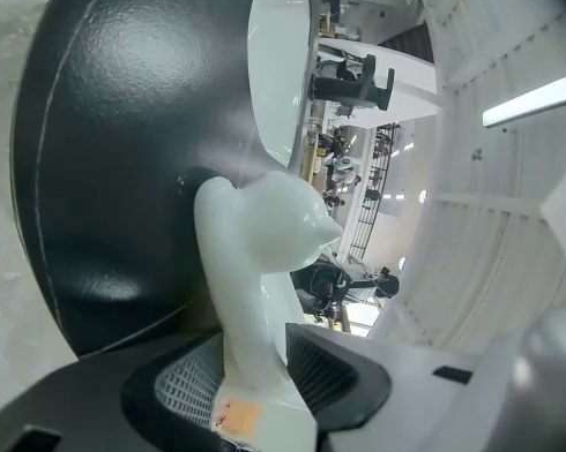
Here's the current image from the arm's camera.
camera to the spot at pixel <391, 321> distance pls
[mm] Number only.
2734
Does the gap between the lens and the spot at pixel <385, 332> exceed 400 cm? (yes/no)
No
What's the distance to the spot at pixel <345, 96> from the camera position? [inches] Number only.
13.7
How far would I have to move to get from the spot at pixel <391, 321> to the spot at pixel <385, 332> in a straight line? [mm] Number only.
278
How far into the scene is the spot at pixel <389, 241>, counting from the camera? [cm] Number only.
702.0
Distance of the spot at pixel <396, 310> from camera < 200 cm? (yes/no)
No
